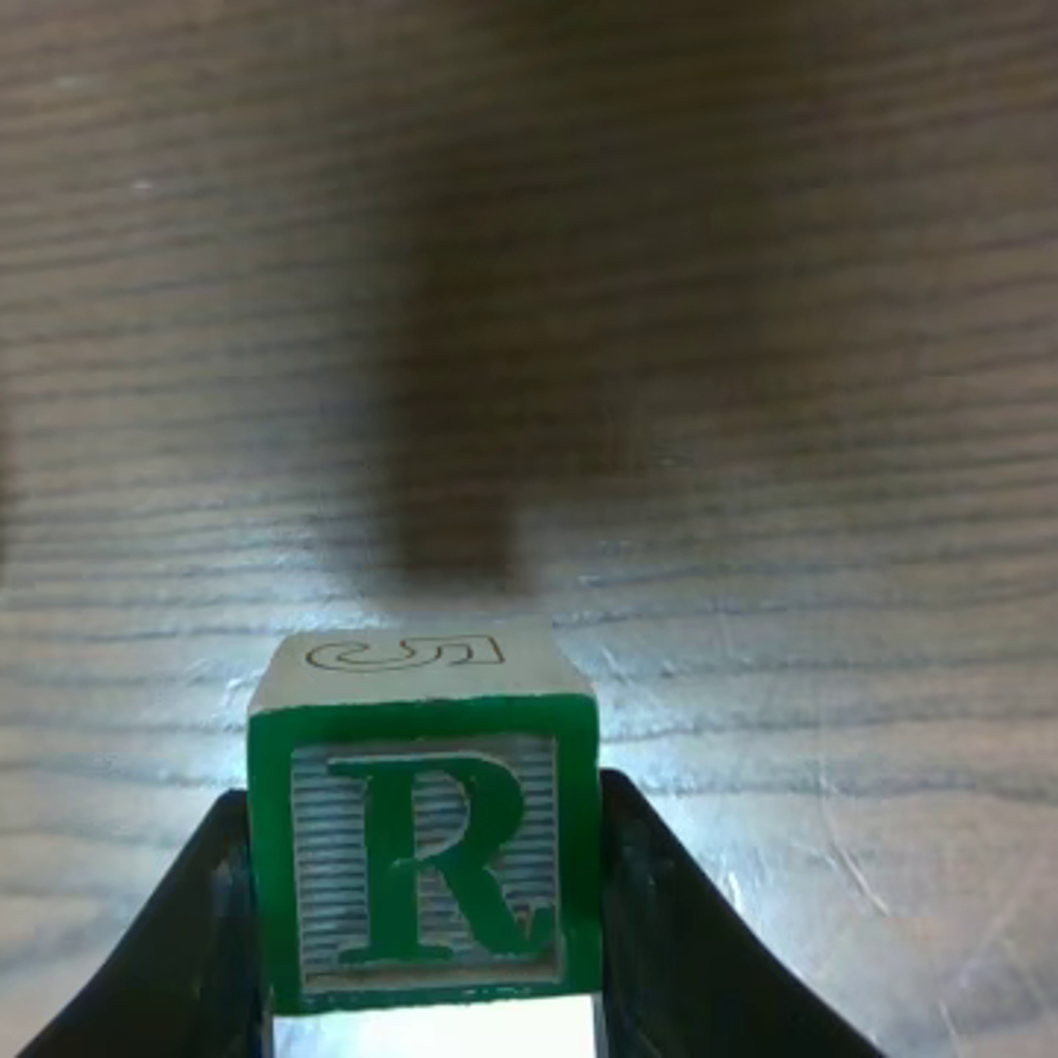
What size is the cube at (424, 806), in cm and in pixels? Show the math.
True span ≈ 3.3 cm
Edge pixels: (419, 633), (430, 1000)
Apparent span = √((430 − 419)² + (1000 − 633)²) = 367 px
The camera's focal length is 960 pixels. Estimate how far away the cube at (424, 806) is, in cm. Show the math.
Distance = focal length × true span / apparent span = 960 × 3.3 / 367 = 8.6 cm
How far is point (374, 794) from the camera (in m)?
0.080
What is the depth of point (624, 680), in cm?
14.1
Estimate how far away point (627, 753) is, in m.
0.143
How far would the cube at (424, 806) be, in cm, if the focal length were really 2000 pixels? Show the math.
Distance = focal length × true span / apparent span = 2000 × 3.3 / 367 = 18.0 cm
